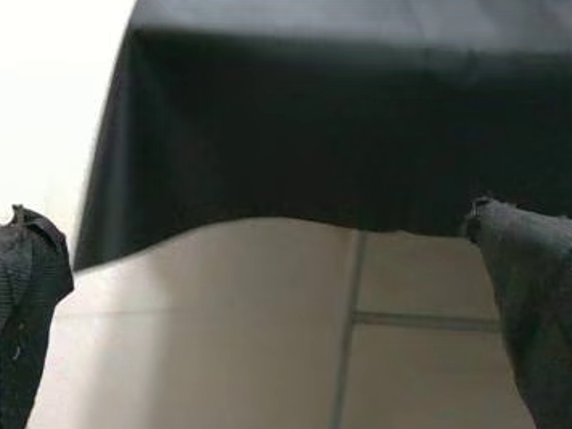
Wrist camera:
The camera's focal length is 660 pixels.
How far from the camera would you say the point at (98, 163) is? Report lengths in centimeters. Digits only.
30.3
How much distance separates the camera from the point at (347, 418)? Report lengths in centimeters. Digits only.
94.4
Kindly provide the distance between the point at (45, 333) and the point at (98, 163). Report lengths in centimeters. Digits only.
22.2
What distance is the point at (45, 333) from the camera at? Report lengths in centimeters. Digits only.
9.2
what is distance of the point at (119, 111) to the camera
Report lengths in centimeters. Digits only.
30.2
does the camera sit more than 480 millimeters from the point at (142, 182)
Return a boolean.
False
